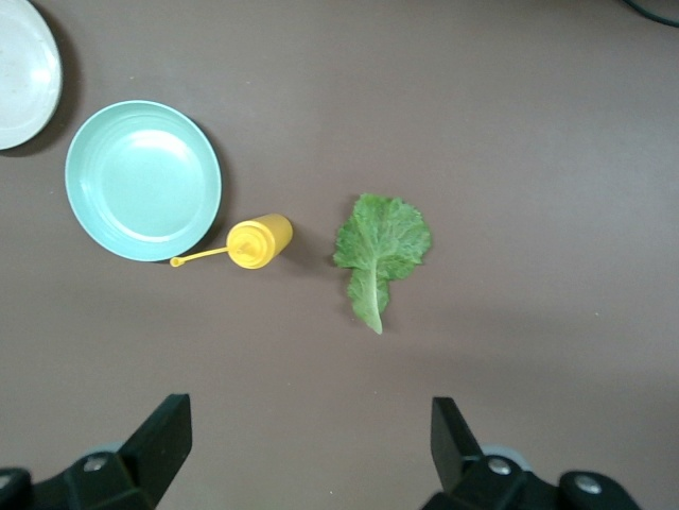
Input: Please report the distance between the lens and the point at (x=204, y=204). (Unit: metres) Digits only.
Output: 0.527
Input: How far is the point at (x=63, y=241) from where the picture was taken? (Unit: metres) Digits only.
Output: 0.553
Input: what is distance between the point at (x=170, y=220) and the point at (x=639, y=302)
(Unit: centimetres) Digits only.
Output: 62.5
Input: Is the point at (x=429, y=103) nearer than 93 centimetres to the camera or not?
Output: Yes
